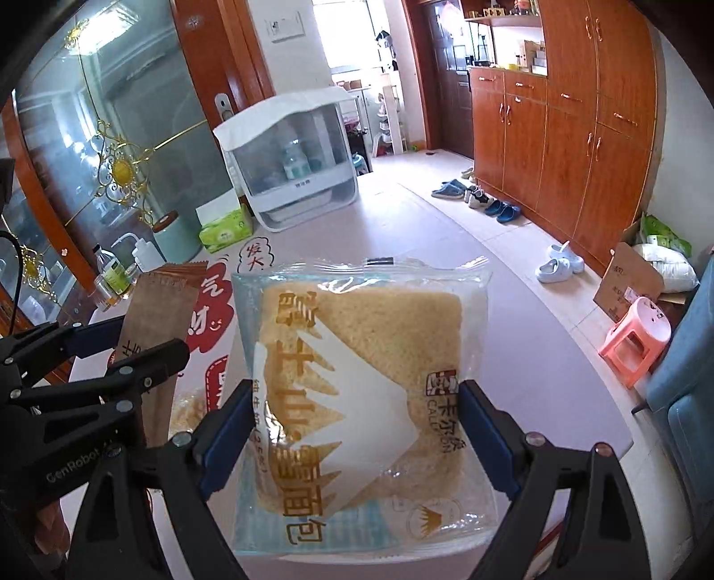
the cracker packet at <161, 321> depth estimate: 12.8cm.
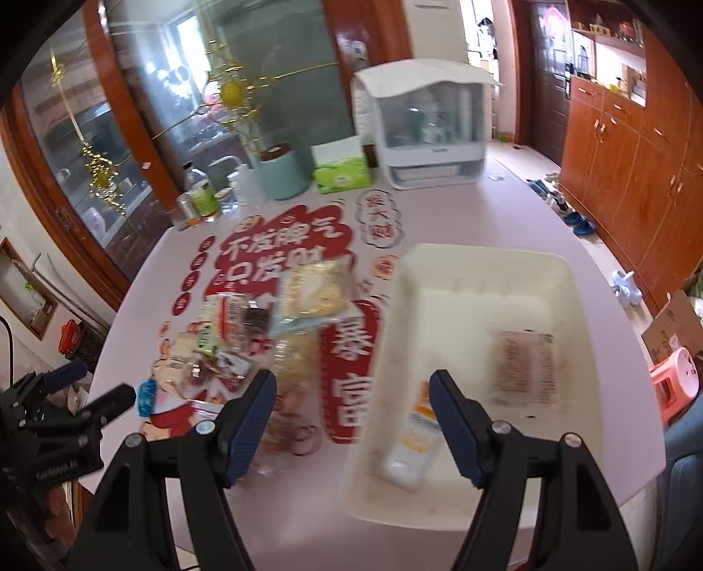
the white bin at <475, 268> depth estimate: 33.3cm.
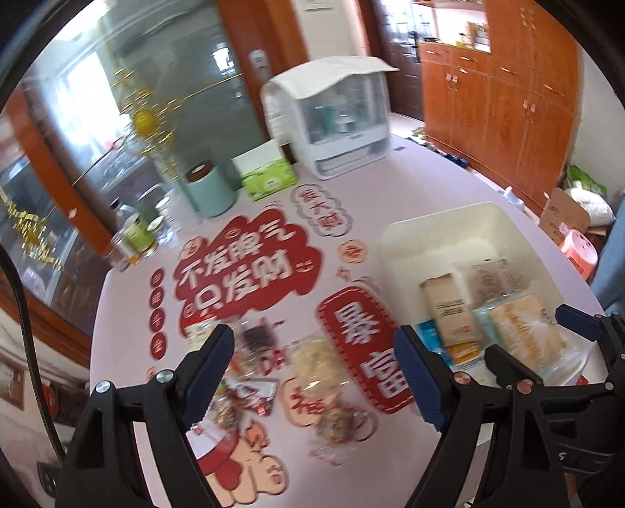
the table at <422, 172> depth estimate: 53.5cm.
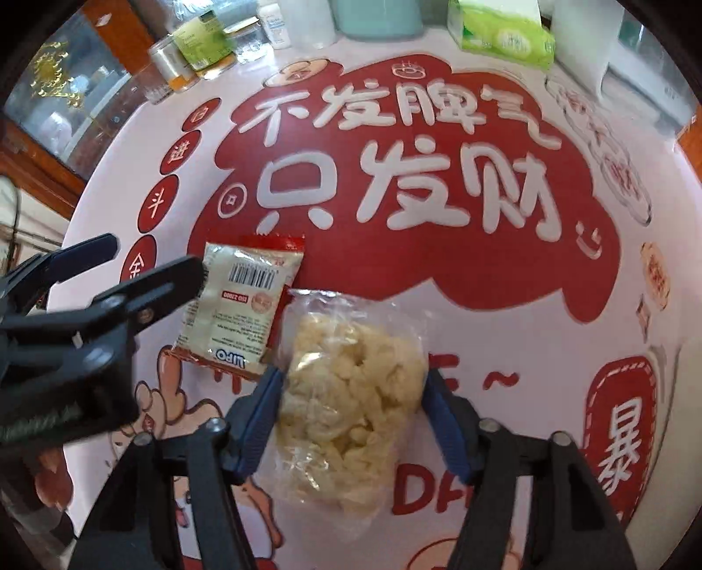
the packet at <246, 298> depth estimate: 12.9cm.
